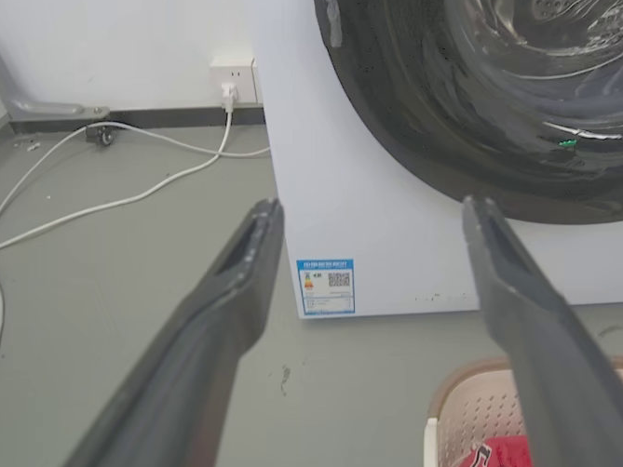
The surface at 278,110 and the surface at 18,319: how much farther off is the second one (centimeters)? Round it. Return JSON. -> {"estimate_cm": 35}
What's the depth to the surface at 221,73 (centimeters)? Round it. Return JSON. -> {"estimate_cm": 105}
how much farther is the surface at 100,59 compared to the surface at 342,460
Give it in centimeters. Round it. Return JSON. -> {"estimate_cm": 51}
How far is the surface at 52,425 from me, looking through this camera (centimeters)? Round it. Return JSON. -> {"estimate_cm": 63}
